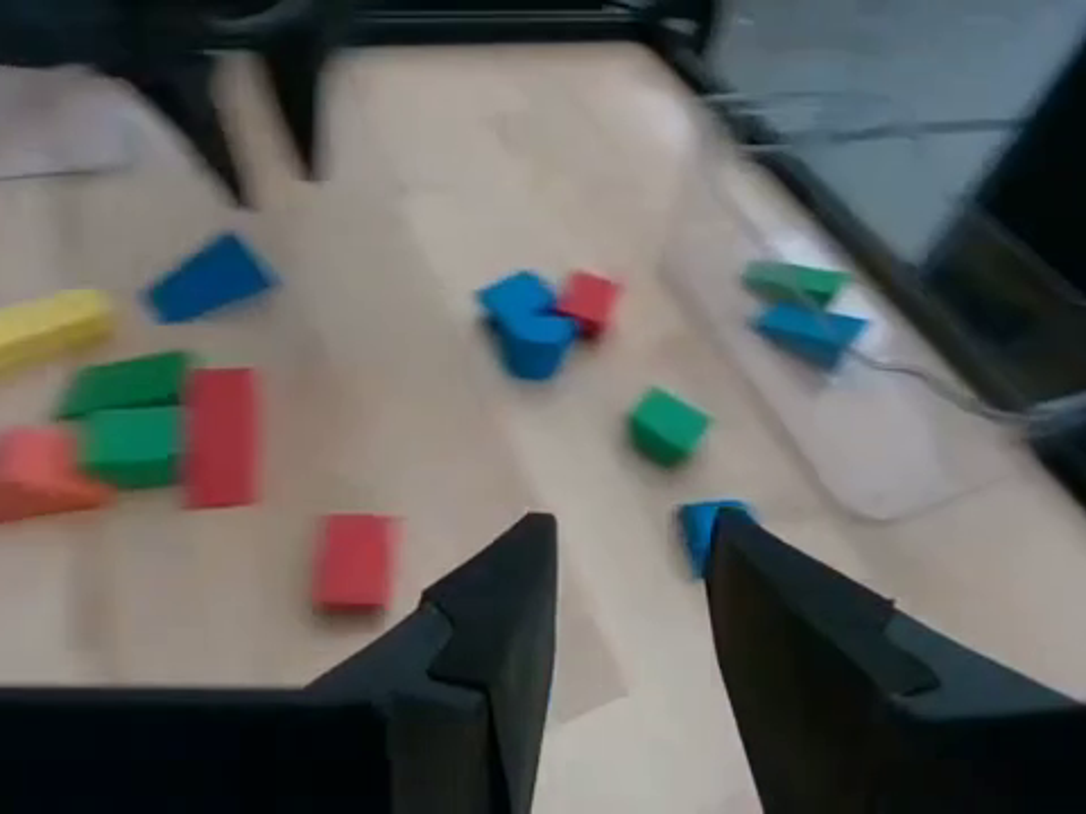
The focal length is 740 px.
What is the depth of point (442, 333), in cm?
42.1
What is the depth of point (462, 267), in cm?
46.0
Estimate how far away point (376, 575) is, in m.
0.300
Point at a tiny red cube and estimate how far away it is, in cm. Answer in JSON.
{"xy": [589, 297], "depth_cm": 43.1}
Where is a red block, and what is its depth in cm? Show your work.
Pixel: (220, 405)
Edge pixels: (220, 369), (220, 505)
Apparent size = 505 - 369 = 136 px
True size ≈ 6.4 cm
Distance = focal length · true size / apparent size = 740 · 6.4 / 136 = 34.8 cm
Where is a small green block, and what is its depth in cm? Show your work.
Pixel: (130, 437)
Edge pixels: (82, 447), (179, 447)
Apparent size = 179 - 82 = 97 px
True size ≈ 3.9 cm
Distance = focal length · true size / apparent size = 740 · 3.9 / 97 = 29.8 cm
